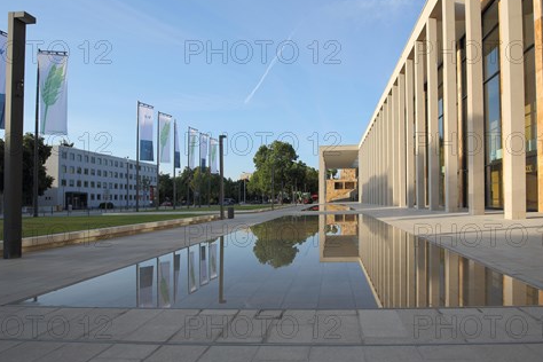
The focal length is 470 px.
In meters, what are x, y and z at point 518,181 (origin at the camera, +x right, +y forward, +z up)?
(9.63, 17.69, -0.02)

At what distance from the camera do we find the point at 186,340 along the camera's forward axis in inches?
183

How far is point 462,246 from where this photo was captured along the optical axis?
10881mm

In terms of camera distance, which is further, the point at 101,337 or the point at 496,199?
the point at 496,199

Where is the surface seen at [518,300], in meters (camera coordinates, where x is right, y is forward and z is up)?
(3.13, 5.77, -1.52)

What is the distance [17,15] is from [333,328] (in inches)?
402

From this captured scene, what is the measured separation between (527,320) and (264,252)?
742 centimetres

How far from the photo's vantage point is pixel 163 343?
460 centimetres

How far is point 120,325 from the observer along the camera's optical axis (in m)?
5.26

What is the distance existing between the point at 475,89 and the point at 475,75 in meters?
0.75

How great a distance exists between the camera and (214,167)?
150 ft

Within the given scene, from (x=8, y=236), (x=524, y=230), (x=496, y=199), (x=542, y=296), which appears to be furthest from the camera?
(x=496, y=199)

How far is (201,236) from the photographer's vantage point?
1621 cm

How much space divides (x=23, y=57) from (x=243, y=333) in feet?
30.9

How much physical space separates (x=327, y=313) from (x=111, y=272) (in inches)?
196

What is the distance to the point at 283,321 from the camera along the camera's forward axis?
520 cm

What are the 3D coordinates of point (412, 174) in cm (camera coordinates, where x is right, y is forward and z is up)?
(1130, 3665, 50)

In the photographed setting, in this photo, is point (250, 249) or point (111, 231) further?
point (111, 231)

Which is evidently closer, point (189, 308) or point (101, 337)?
point (101, 337)

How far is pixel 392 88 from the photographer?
4398 centimetres

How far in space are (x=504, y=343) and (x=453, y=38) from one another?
23.5 m

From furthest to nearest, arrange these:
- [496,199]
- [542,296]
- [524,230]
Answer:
[496,199] > [524,230] > [542,296]

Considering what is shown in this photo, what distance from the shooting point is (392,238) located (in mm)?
13914
